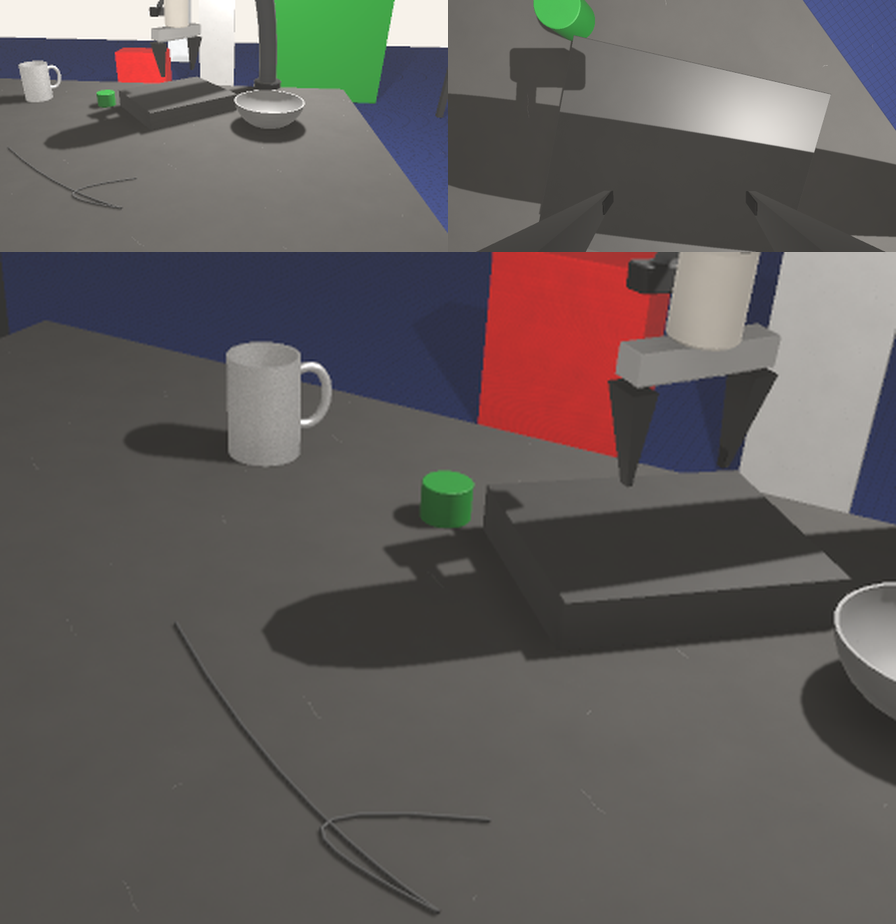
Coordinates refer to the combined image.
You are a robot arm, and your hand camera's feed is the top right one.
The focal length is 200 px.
Q: If I'm looking through this camera, how far away is the cylinder seen at (x=566, y=16) in centimetres?
A: around 19.8 centimeters
Q: Could you estimate how far the spot at pixel (x=608, y=172) is from the camera in centimetres?
A: around 19.9 centimeters
Q: Which object lies further away from the lens, the spot at pixel (x=770, y=180) or the spot at pixel (x=494, y=215)?
A: the spot at pixel (x=494, y=215)
Q: Let me check the distance from the spot at pixel (x=632, y=12) to the cylinder seen at (x=566, y=16). Use centimetres.
A: around 7.3 centimeters
